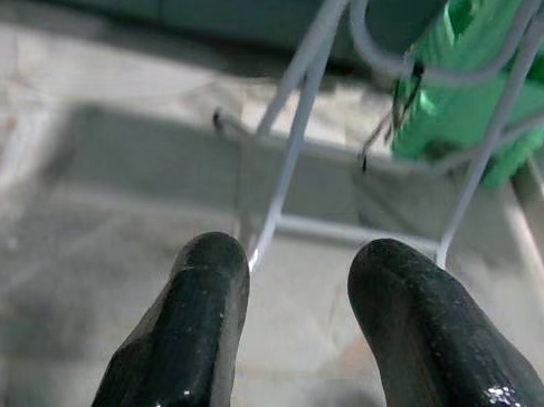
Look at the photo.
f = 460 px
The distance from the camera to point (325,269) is 0.924 m.
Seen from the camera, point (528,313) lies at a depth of 0.995 m.
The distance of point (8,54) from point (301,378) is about 0.996 m.
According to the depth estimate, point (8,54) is 1.083 m from the camera.
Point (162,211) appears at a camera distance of 0.917 m.
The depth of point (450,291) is 0.073 m.
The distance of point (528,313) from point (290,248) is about 0.555 m.
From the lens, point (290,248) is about 0.935 m away.
